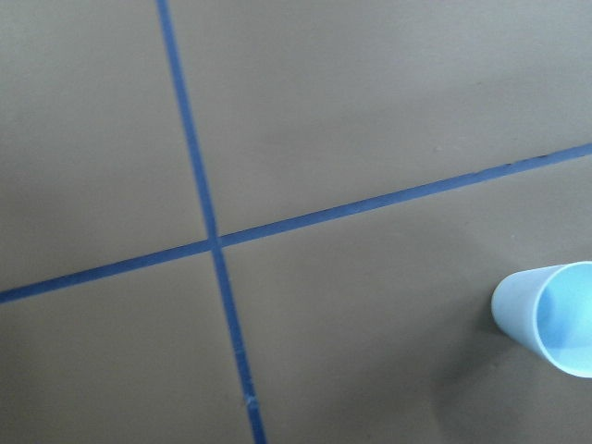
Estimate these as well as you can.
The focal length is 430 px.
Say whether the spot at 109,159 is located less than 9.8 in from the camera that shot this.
no
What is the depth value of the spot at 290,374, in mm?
344 mm
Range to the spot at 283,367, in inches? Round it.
14 in
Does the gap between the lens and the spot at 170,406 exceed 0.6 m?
no
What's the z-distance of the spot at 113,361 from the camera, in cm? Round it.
34 cm
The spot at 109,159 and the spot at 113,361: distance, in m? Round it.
0.16 m
